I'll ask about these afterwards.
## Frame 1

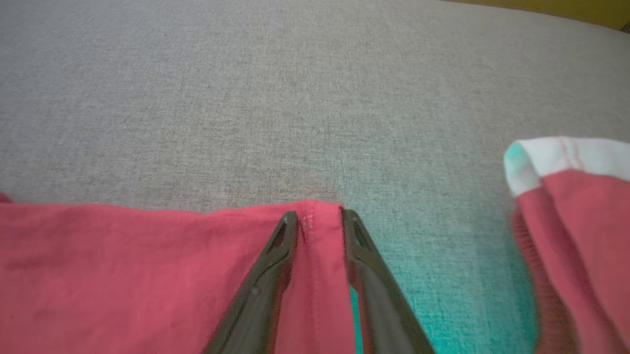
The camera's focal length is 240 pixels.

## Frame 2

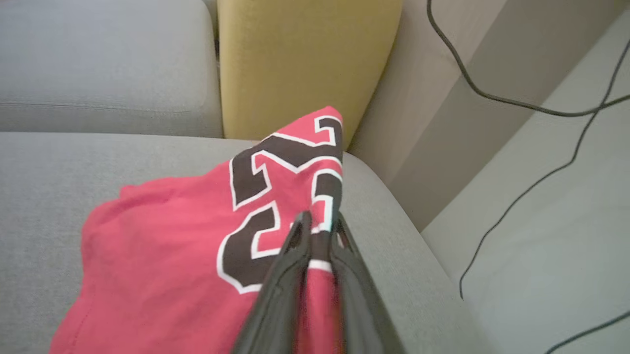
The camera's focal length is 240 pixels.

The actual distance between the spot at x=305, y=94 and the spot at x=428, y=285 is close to 386 millimetres.
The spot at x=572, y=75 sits 369 millimetres from the camera.
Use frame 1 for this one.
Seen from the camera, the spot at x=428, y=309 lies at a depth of 98 millimetres.
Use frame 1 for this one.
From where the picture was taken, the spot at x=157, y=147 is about 127 millimetres away.
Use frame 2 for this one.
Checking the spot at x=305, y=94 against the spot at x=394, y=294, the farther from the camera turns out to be the spot at x=305, y=94.
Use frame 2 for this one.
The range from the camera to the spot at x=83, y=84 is 407 millimetres.
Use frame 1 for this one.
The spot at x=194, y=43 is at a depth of 161 millimetres.
